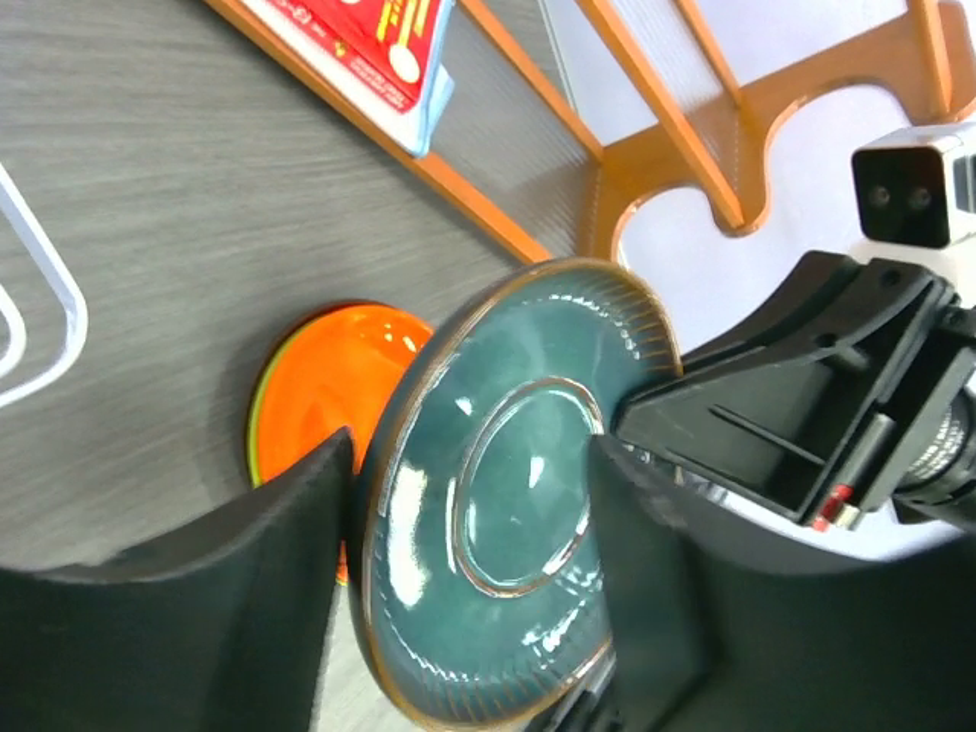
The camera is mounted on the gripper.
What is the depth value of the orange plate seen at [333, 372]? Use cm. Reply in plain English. Its depth is about 31.1 cm.
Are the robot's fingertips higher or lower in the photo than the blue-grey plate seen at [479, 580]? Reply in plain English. The robot's fingertips are higher in the photo.
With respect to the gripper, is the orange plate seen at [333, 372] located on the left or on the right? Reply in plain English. I'm going with left.
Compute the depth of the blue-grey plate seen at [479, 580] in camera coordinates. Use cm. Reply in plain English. Somewhere near 17.5 cm.
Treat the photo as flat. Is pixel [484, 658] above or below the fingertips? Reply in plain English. In the photo, pixel [484, 658] is below the fingertips.
